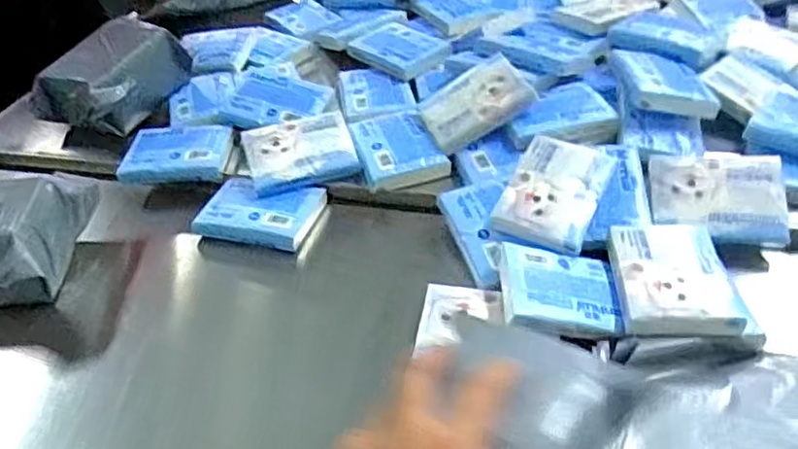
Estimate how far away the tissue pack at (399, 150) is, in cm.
71.2
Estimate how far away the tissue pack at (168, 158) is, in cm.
74.0
